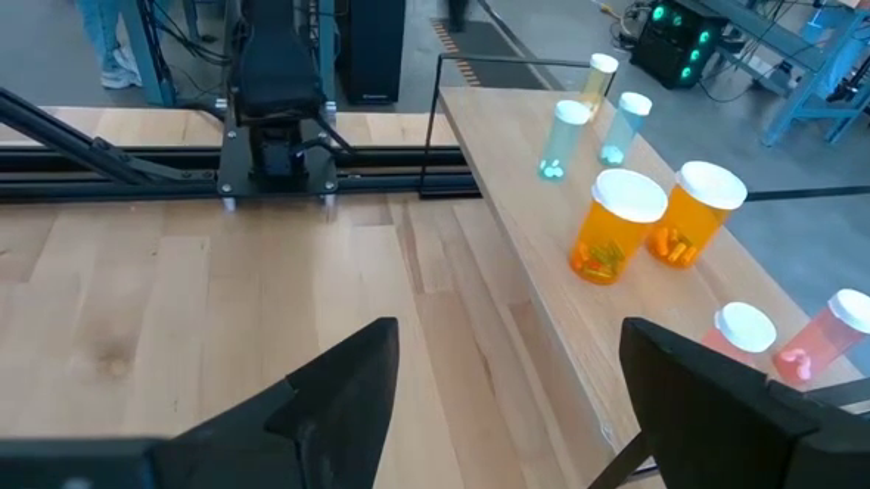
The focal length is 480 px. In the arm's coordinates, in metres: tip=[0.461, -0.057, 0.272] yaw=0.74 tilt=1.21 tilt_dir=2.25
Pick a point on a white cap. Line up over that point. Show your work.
White cap: pixel (857, 310)
Going straight down, the gripper lands: below the picture
Offset right in the picture ≈ 0.218 m
Offset up in the picture ≈ 0.107 m
Picture right, in the arm's axes = (cos(yaw), sin(yaw)) = (cos(0.74), sin(0.74)) = (0.738, 0.674)
Picture up, in the arm's axes = (-sin(yaw), cos(yaw)) = (-0.674, 0.738)
Move = offset right × picture right + offset up × picture up = 0.218 × (0.738, 0.674) + 0.107 × (-0.674, 0.738) = (0.089, 0.226) m
Target = tip + move = (0.461, -0.057) + (0.089, 0.226) = (0.550, 0.169) m
Length of the move = √(0.089² + 0.226²) = 0.243 m
Lined up to begin with (within 0.02 m)? 0.243 ≥ 0.02, so no
